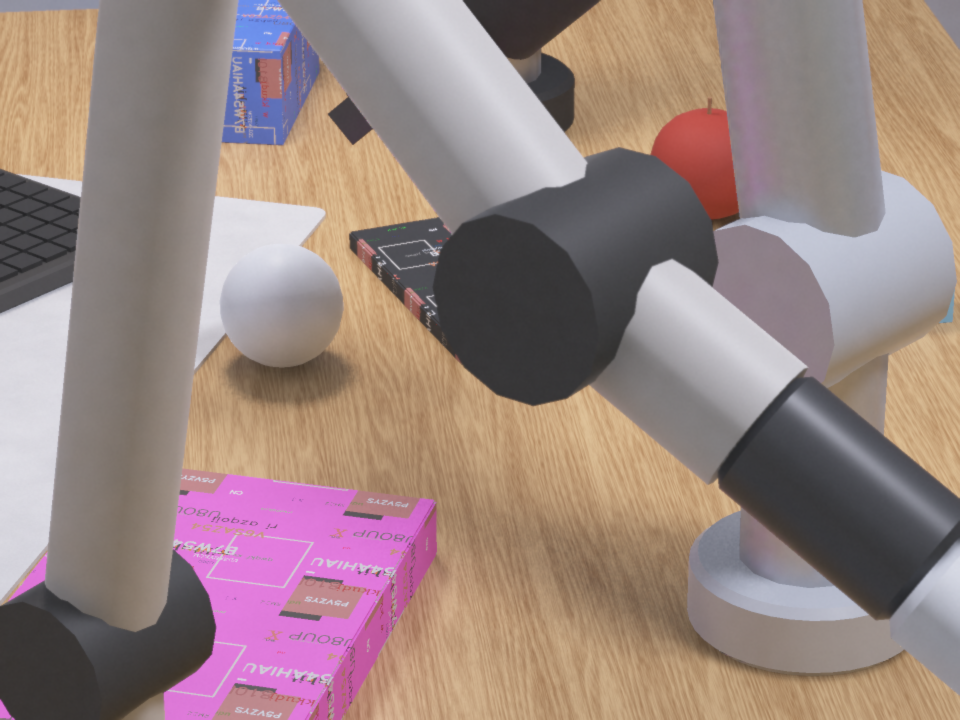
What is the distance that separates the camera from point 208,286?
180.7 cm

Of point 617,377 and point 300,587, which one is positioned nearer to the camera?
point 617,377

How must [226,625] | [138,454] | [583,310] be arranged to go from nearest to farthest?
[583,310] → [138,454] → [226,625]

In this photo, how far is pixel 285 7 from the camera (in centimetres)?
96.7

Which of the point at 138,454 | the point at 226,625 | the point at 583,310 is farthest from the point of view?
the point at 226,625

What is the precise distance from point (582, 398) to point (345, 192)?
0.316 metres

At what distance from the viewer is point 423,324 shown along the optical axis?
5.791ft

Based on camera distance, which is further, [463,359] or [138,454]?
[138,454]

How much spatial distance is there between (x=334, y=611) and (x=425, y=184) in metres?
0.509

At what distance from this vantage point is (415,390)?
169.1 cm

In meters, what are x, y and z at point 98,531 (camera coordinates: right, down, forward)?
(-0.136, 0.061, 1.126)

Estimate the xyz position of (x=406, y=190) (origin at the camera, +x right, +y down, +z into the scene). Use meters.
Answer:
(-0.045, -0.104, 1.942)

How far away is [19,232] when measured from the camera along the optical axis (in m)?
1.834

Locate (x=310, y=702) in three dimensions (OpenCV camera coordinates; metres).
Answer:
(-0.072, 0.146, 1.352)

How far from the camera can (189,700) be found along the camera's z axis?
53.29 inches

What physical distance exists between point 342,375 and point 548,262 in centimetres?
81.4

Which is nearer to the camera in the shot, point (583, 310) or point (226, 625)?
point (583, 310)

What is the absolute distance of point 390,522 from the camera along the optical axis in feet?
4.911

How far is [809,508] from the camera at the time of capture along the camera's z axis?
903 mm

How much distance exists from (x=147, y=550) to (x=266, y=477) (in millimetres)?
466

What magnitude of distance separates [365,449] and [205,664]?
0.887 feet

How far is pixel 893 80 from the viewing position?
211.4 centimetres

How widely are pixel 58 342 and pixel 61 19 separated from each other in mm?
541
